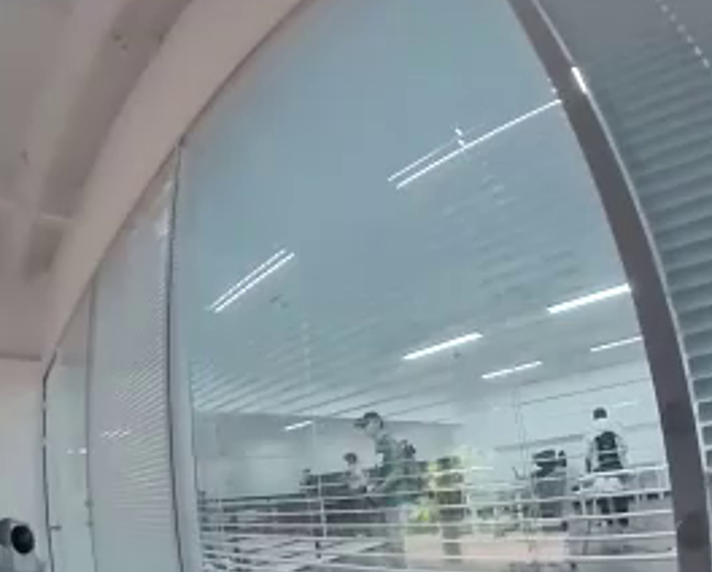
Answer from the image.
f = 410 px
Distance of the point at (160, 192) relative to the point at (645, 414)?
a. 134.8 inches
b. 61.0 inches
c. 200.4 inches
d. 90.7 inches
b. 61.0 inches
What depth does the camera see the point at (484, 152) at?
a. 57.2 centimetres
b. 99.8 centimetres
a. 57.2 centimetres
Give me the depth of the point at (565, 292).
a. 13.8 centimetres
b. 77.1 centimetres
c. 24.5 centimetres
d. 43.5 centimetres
d. 43.5 centimetres
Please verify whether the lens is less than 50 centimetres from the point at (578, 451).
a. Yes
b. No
a. Yes
